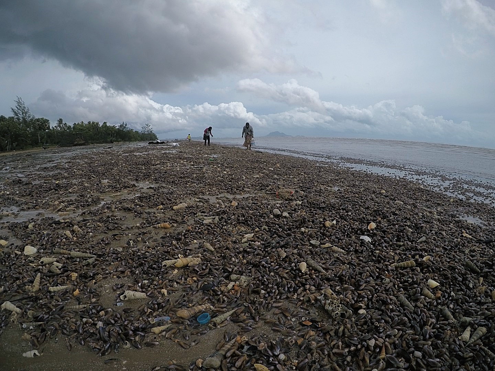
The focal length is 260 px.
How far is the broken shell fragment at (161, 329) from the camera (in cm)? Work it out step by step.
Endpoints: (151, 331), (171, 325)
Actual size ≈ 28.7 cm
Size in the image = √((171 - 151)² + (331 - 325)²) = 21 px
Depth = focal length · actual size / size in the image = 260 · 28.7 / 21 = 355.3 cm
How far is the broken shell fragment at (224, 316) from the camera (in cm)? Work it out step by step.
Endpoints: (212, 322), (235, 309)
Actual size ≈ 38.2 cm
Size in the image = √((235 - 212)² + (322 - 309)²) = 26 px
Depth = focal length · actual size / size in the image = 260 · 38.2 / 26 = 382.0 cm
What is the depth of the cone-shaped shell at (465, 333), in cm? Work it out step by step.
Endpoints: (470, 327), (460, 339)
Actual size ≈ 21.7 cm
Size in the image = √((470 - 460)² + (339 - 327)²) = 16 px
Depth = focal length · actual size / size in the image = 260 · 21.7 / 16 = 352.6 cm
